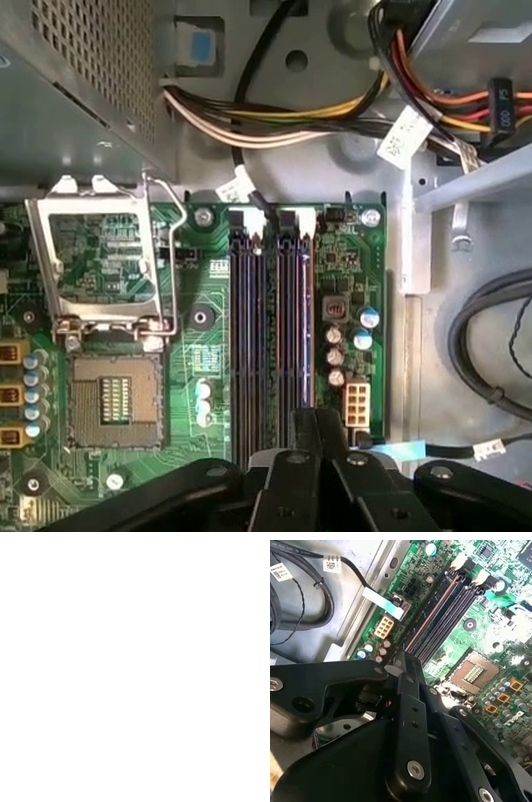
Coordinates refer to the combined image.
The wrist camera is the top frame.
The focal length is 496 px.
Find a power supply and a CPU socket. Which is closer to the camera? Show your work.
Power supply: at (19, 74), depth ≈ 9.1 cm
CPU socket: at (111, 400), depth ≈ 21.6 cm
Comparison: 9.1 < 21.6
Closer: power supply
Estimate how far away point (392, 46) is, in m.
0.168
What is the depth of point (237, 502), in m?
0.106
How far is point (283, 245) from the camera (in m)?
0.200
